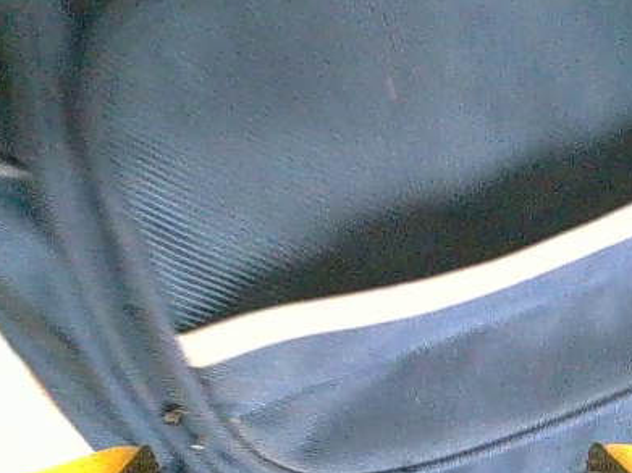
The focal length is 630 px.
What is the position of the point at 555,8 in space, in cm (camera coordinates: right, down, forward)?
(8.1, -7.7, 20.8)

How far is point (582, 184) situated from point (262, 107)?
10.8 centimetres

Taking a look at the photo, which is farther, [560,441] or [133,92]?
[560,441]

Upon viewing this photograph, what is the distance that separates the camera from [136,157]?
17.6 centimetres

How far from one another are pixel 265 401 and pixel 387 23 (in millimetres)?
122

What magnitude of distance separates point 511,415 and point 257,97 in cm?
12.8

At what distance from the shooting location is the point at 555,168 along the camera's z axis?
0.206 meters

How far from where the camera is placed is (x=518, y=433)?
201 millimetres

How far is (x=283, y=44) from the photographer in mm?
189

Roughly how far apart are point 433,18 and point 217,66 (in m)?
0.072

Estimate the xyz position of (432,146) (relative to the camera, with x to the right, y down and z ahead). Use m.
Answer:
(0.037, -0.029, 0.200)

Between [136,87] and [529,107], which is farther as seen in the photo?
[529,107]

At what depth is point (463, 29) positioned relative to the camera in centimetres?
20.4

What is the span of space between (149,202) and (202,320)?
0.036 m

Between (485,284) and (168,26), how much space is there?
0.372 feet

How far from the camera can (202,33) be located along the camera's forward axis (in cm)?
18.1

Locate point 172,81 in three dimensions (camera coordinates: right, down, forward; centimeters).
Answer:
(-4.0, -4.3, 17.8)

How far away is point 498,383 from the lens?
19.7 cm

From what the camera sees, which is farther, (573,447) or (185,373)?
(573,447)

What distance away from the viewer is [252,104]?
0.605 ft

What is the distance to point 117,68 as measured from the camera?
17.4 centimetres
